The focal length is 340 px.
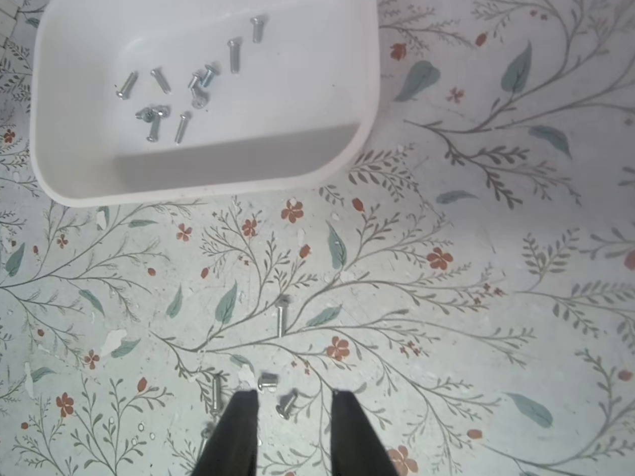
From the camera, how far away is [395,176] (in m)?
0.24

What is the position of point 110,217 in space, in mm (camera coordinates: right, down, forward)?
(-186, -18, 289)

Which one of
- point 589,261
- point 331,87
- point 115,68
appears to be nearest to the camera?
point 589,261

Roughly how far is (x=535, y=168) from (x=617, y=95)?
59 millimetres

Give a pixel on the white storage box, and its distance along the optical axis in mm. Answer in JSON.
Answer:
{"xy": [231, 161], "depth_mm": 262}

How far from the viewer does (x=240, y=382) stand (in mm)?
256

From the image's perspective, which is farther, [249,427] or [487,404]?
[487,404]

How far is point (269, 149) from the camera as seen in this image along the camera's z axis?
0.838 feet

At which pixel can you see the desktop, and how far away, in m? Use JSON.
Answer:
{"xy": [494, 342], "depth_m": 0.222}

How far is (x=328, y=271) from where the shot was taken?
24.5 cm

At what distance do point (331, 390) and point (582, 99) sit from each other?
9.26 inches

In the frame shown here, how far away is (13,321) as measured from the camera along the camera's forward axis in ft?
1.00

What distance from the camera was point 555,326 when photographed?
0.707ft

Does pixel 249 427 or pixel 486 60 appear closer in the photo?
pixel 249 427

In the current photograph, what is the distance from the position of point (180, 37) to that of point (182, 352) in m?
0.24

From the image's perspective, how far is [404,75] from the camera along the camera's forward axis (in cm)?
23.9

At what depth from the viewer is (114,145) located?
28.2cm

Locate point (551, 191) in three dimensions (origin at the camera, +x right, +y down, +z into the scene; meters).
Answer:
(0.142, -0.027, 0.218)

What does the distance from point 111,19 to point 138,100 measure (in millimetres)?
60
